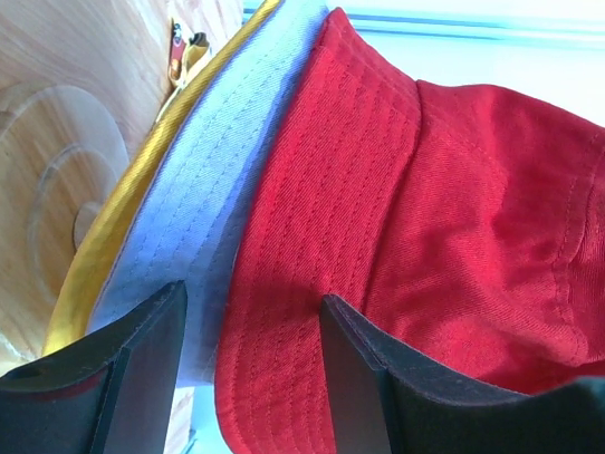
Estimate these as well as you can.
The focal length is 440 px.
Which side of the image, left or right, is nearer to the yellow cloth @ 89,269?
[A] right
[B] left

B

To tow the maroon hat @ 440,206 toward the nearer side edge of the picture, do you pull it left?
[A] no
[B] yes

A

